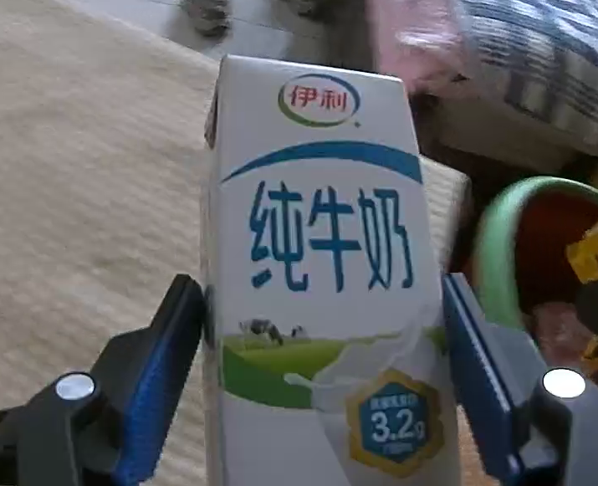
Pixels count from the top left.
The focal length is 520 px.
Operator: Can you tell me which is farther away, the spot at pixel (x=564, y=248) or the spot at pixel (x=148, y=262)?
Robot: spot at pixel (x=564, y=248)
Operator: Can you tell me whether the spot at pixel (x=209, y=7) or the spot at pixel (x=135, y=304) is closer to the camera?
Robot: spot at pixel (x=135, y=304)
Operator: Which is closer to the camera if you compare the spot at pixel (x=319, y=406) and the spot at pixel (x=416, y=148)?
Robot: spot at pixel (x=319, y=406)
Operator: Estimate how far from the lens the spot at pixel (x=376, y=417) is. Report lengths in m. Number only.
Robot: 0.101
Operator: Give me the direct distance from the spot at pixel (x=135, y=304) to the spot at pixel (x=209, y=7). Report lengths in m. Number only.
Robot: 0.935
